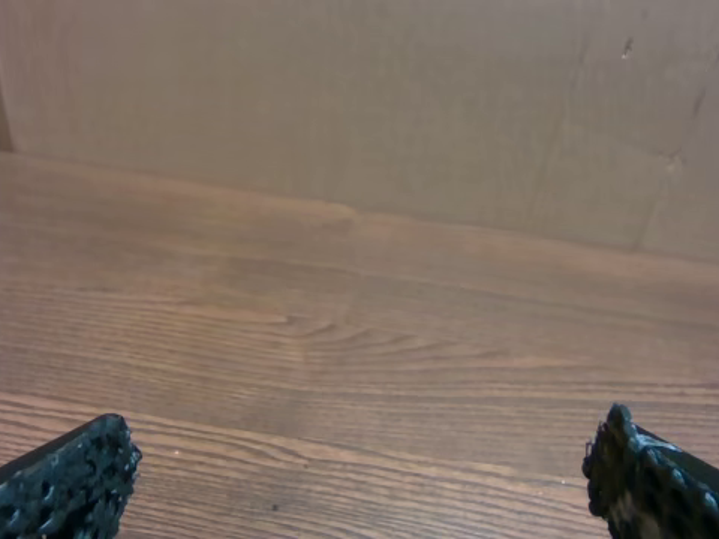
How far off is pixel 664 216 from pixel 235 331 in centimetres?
53.8

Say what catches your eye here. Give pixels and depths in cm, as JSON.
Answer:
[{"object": "plain cardboard wall", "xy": [339, 104], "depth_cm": 57.6}]

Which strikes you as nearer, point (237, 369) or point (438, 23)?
point (237, 369)

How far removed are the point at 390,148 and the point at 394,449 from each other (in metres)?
0.39

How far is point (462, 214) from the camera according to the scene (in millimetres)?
625

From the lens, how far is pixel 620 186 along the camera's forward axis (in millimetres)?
587

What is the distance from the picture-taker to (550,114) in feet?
1.82

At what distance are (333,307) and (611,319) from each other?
10.67 inches

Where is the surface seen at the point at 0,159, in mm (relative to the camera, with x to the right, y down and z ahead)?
(-454, -139, 621)

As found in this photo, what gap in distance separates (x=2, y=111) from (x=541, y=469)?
736mm

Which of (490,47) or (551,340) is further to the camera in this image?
(490,47)

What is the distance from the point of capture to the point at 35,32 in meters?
0.58

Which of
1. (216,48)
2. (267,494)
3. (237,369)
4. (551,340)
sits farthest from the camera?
(216,48)

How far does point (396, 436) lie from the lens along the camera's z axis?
31.2 centimetres

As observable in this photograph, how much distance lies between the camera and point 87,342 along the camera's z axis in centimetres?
35.2

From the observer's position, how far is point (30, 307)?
1.240ft

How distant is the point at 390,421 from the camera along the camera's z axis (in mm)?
321

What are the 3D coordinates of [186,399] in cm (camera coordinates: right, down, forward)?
(-11.2, 8.4, 31.7)
